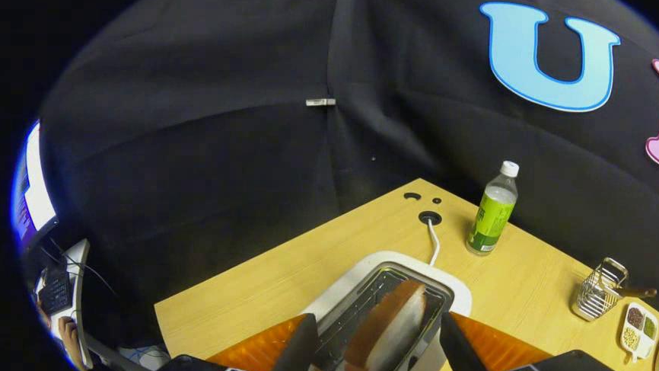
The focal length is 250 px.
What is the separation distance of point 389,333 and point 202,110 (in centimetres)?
71.8

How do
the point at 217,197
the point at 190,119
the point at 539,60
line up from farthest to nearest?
the point at 217,197, the point at 190,119, the point at 539,60

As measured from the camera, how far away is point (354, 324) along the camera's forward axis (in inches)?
6.64

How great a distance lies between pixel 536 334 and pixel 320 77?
3.192ft

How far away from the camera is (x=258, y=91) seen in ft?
2.258

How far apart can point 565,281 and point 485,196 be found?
289mm

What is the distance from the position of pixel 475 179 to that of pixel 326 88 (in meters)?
0.600

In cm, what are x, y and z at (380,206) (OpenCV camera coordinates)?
(12.5, 5.9, 60.2)

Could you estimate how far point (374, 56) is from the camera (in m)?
0.713

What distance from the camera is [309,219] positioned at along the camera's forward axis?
0.977 meters

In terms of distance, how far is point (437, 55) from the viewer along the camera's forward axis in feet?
1.783

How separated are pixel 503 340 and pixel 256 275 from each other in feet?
1.382

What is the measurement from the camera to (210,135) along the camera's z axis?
645 millimetres

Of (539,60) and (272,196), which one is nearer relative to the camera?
(539,60)

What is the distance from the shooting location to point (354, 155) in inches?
35.97

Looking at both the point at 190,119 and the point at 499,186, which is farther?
the point at 190,119

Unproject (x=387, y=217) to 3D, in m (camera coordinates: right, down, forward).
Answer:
(0.133, 0.084, 0.559)

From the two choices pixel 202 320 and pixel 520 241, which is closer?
pixel 202 320

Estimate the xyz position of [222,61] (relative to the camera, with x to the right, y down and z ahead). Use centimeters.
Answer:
(-32.3, -40.9, 57.7)

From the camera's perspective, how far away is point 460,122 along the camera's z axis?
22.45 inches

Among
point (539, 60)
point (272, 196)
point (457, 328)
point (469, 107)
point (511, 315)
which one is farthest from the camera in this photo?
point (272, 196)

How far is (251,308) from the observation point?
1.137 ft

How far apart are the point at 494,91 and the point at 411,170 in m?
0.402
